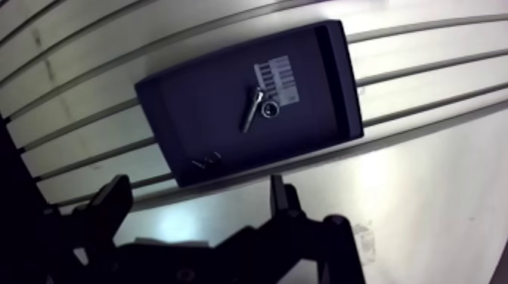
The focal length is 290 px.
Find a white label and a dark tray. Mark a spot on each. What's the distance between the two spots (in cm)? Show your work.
White label: at (274, 71), depth ≈ 28.5 cm
Dark tray: at (194, 96), depth ≈ 29.6 cm
Offset in the image plane ≈ 8.5 cm
Depth offset = 29.6 - 28.5 = 1.1 cm
Straight-line distance = √(offset in the image plane² + depth offset²) = √(8.5² + 1.1²) = 8.6 cm
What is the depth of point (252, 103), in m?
0.292
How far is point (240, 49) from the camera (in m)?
0.276
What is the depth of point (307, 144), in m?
0.318
